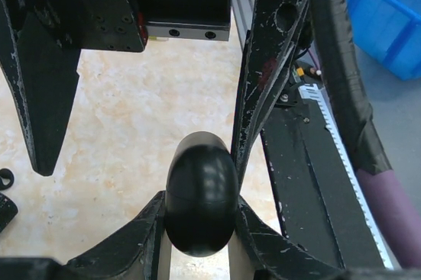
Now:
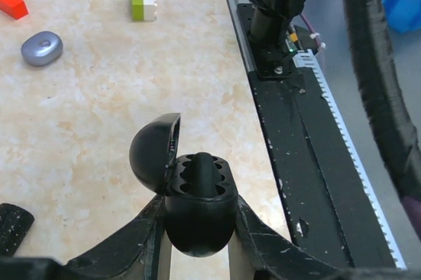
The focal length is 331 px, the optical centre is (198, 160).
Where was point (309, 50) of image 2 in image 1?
[314, 85]
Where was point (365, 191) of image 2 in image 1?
[367, 223]
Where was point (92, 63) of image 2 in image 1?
[100, 71]
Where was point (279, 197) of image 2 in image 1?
[278, 219]
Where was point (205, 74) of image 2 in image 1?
[212, 94]
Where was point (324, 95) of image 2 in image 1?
[328, 127]
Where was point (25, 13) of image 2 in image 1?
hidden
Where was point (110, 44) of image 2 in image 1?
[121, 56]
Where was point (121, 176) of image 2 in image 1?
[115, 180]
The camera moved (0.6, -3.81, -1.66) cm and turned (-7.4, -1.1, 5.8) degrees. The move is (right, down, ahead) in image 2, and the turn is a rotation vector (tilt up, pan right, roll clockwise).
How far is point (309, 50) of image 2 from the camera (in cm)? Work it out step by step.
Same point in image 1: (314, 85)
Lens distortion: small
With the camera's turn undone = (314, 85) rotated by (7.4, 1.1, -5.8) degrees = (315, 25)
Disparity in y = 25 − 50 = -25 px
Pixels from centre = 25 − 160 = -135 px
Depth = (focal length × move down − pixels from centre × move ahead) / disparity = (331 × (-3.81) − (-135) × (-1.66)) / (-25) = (-1261.11 − 224.1) / (-25) = -1485.21 / (-25) = 59.4 cm
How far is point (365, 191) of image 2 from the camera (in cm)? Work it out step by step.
Same point in image 1: (367, 223)
Lens distortion: small
With the camera's turn undone = (367, 223) rotated by (7.4, 1.1, -5.8) degrees = (376, 162)
Disparity in y = 162 − 191 = -29 px
Pixels from centre = 162 − 160 = 2 px
Depth = (focal length × move down − pixels from centre × move ahead) / disparity = (331 × (-3.81) − 2 × (-1.66)) / (-29) = (-1261.11 − (-3.32)) / (-29) = -1257.79 / (-29) = 43.4 cm
